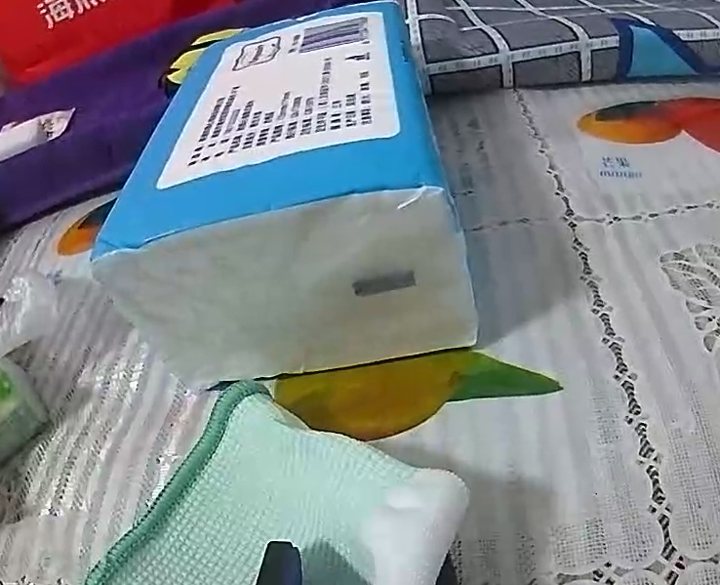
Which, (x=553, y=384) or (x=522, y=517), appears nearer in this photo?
(x=522, y=517)

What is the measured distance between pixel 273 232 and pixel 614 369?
0.090 meters

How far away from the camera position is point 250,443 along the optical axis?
148 millimetres

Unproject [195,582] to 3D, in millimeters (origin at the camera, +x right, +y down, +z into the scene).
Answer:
(-38, 66, 123)

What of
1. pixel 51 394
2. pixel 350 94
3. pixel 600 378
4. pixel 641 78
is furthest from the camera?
pixel 641 78

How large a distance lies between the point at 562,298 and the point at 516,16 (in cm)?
20.5

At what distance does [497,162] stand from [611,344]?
0.100m

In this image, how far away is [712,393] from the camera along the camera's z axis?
130 millimetres

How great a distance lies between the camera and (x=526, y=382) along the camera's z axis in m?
0.147

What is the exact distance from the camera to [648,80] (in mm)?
262

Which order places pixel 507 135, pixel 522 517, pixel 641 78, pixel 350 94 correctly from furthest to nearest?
pixel 641 78, pixel 507 135, pixel 350 94, pixel 522 517

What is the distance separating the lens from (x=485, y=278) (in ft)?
0.587

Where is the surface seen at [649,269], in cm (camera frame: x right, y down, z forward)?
(8.7, -1.0, 16.7)

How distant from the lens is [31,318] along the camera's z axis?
0.187 meters

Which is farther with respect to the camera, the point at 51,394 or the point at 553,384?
the point at 51,394

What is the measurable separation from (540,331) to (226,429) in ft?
0.292

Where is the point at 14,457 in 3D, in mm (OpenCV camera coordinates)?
(-116, 50, 171)

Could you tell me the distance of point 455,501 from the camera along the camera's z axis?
0.117m

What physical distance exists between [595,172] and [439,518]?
15.1cm

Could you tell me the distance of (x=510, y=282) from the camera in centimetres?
17.6

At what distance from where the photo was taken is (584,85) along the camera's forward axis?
0.269 meters

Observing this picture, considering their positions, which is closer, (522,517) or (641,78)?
(522,517)

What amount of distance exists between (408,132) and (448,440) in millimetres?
75
